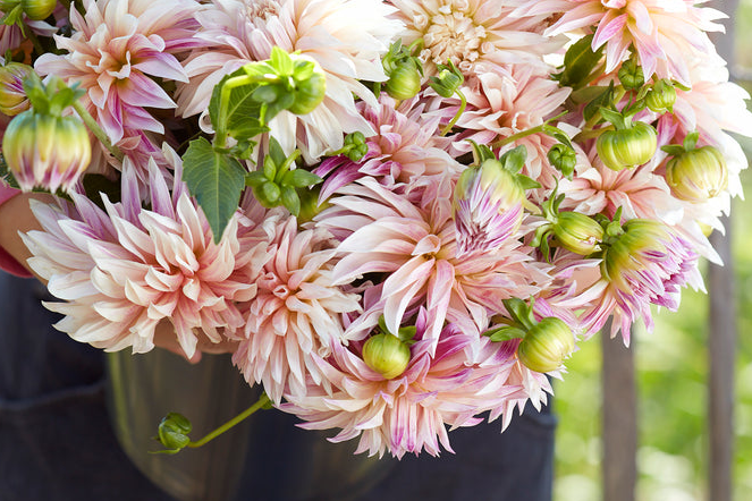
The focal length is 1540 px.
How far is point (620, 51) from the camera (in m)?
0.729
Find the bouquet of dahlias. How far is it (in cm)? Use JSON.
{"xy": [339, 91], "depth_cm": 70.3}
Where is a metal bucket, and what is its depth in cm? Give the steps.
Location: (237, 453)
Endpoints: (110, 388), (360, 494)
Size in pixels = √((360 - 110)² + (494 - 388)²) = 272 px
Physical size ≈ 15.7 cm
Distance = focal length × physical size / size in pixels = 1540 × 15.7 / 272 = 88.9 cm
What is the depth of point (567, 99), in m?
0.777
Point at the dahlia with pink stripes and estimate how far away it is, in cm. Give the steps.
Location: (142, 264)
Endpoints: (24, 235), (253, 296)
Size in pixels = √((253 - 24)² + (296 - 235)²) = 237 px
Physical size ≈ 11.4 cm
Distance = focal length × physical size / size in pixels = 1540 × 11.4 / 237 = 74.1 cm
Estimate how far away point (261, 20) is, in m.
0.706
